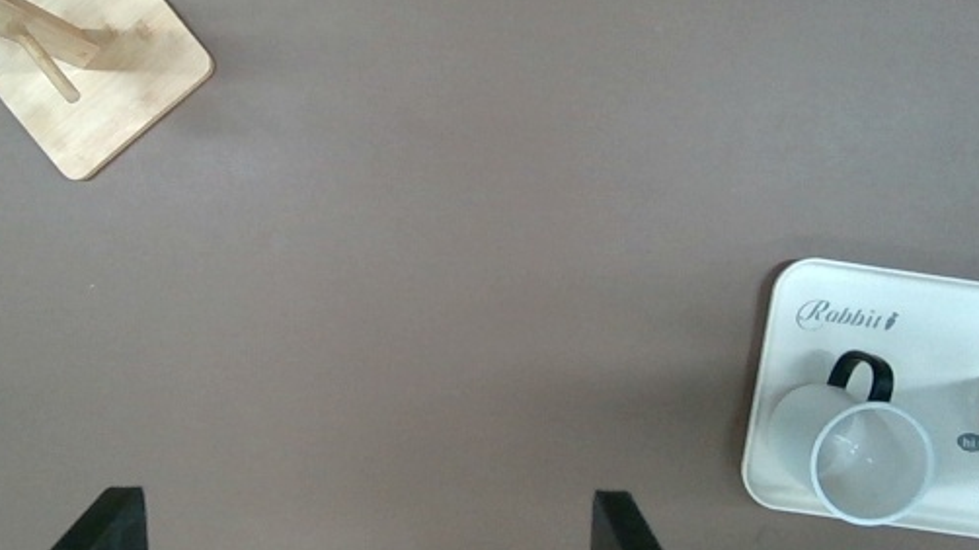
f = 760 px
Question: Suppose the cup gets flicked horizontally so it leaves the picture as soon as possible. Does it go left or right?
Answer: right

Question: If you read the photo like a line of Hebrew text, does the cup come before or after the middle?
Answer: before

